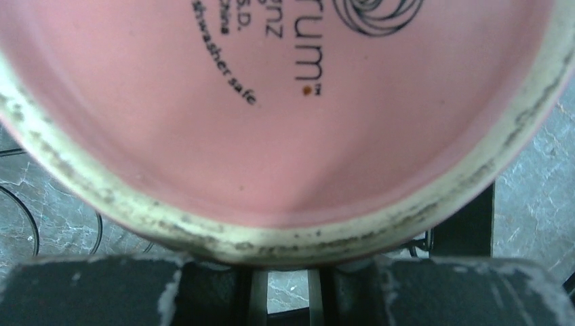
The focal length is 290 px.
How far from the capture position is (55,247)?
7.57 inches

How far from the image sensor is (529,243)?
203 mm

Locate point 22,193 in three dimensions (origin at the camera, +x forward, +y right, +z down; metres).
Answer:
(0.183, -0.170, 0.019)

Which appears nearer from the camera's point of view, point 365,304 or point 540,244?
point 365,304

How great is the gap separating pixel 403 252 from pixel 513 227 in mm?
79

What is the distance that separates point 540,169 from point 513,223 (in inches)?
1.58

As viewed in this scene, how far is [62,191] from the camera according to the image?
18.4 cm

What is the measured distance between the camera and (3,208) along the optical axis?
0.185 m

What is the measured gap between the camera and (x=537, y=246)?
204mm

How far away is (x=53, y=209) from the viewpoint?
18.6 cm

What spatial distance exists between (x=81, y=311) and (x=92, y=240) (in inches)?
7.80

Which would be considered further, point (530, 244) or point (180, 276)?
point (530, 244)

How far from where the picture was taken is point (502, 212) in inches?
7.76

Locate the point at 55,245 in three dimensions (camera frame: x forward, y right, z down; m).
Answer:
(0.192, -0.156, 0.054)

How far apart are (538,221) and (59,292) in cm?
25.8

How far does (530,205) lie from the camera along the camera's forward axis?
0.197 m

